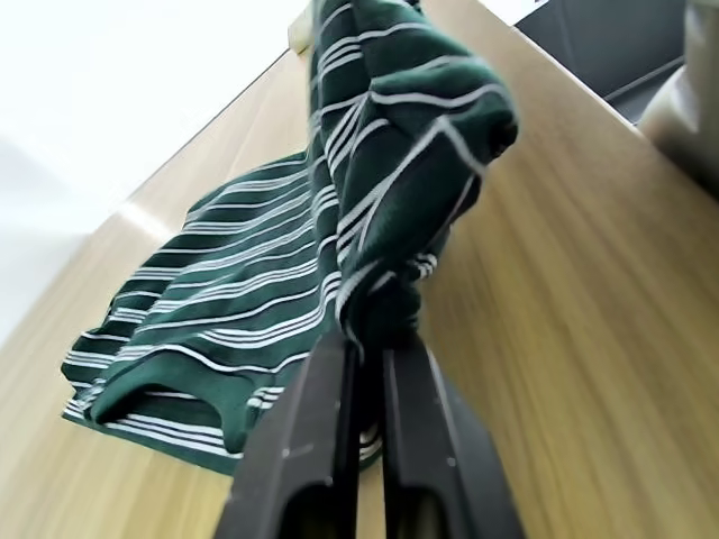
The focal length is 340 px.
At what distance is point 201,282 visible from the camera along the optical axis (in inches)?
10.95

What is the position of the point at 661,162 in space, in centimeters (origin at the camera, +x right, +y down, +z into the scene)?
(13.1, -5.7, 15.0)

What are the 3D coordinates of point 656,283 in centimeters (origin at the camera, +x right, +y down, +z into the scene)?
(10.6, -0.3, 12.4)

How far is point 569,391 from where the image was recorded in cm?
12.0

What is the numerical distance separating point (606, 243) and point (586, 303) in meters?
0.030

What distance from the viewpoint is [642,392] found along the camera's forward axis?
0.109 meters

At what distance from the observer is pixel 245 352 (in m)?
0.187

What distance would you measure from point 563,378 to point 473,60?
0.106 meters

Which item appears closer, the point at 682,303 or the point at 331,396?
the point at 331,396

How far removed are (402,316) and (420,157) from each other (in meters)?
0.035

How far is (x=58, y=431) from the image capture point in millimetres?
296

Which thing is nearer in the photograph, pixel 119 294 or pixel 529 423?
pixel 529 423

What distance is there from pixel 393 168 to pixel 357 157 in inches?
0.46

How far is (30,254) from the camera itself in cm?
65.3

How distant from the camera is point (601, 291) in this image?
5.22 inches

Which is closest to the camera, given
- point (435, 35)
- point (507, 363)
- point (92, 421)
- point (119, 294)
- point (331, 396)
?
point (331, 396)

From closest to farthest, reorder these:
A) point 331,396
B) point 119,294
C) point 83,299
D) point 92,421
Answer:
point 331,396, point 92,421, point 119,294, point 83,299

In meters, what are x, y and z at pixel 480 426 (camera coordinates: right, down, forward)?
(0.021, 0.024, 0.061)

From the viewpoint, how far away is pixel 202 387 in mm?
196

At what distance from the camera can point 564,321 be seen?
13.3cm

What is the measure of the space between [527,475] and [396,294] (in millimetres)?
83

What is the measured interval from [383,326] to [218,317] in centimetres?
18.6

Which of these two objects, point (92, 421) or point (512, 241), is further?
point (92, 421)
